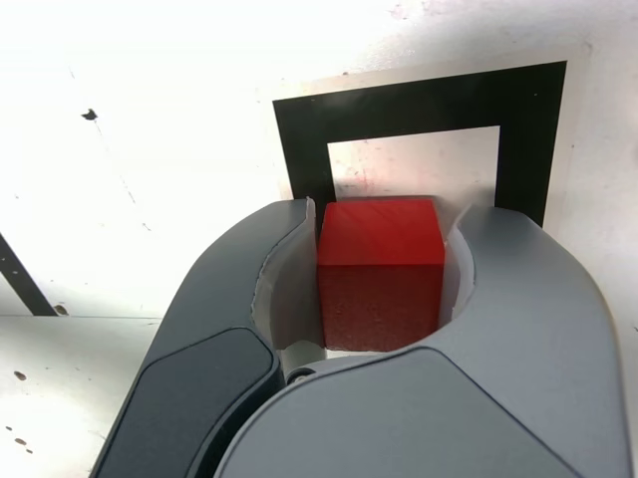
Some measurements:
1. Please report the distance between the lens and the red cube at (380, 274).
Somewhere near 12 centimetres.
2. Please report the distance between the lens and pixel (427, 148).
Somewhere near 14 centimetres.
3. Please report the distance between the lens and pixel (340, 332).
Somewhere near 14 centimetres.
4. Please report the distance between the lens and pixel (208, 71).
Somewhere near 14 centimetres.
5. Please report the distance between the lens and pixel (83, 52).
Somewhere near 15 centimetres.
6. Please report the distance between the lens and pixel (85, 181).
Somewhere near 18 centimetres.
